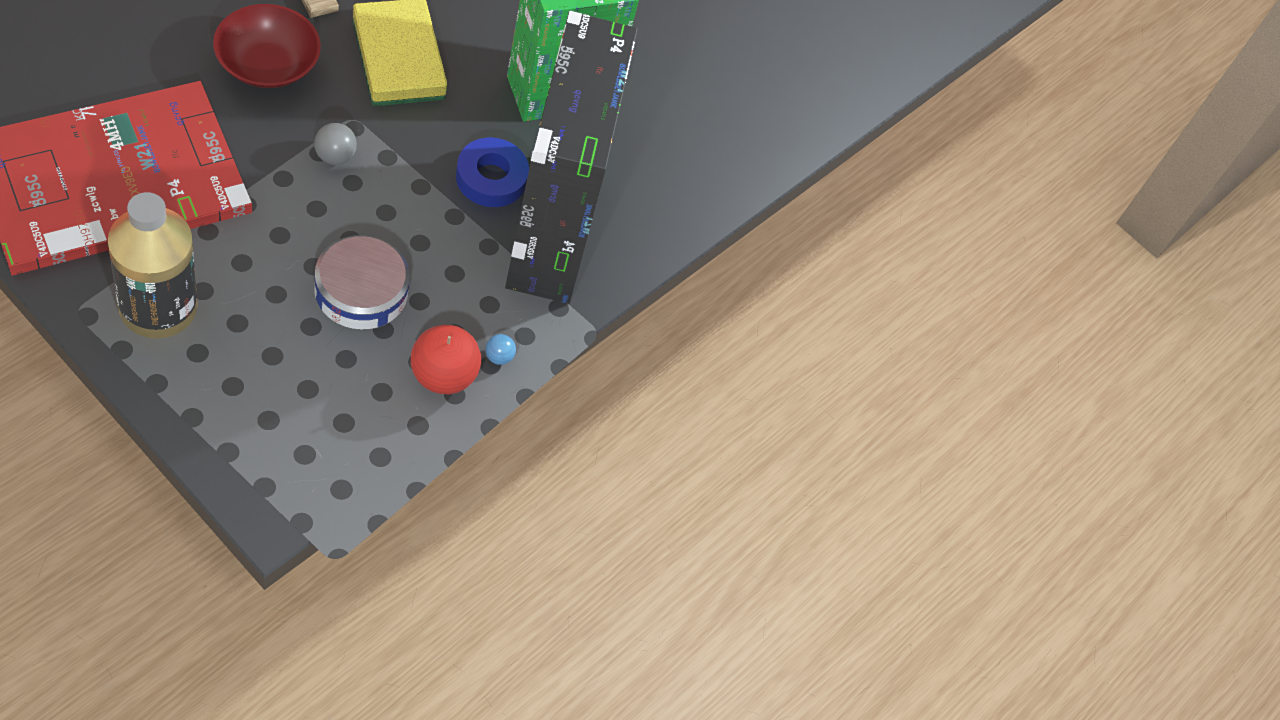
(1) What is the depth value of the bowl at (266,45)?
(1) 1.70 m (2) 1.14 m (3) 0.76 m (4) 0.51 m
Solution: 1
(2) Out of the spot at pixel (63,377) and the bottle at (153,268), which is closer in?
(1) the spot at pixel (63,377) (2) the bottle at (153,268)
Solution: 2
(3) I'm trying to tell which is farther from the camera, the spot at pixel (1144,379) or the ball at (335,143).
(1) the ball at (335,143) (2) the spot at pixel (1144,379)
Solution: 2
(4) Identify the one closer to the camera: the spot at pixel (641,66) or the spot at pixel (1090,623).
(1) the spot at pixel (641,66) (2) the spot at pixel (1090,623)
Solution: 1
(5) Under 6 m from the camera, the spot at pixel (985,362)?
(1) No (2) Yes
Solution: 2
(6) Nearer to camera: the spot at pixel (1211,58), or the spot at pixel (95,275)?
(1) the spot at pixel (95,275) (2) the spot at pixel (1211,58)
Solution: 1
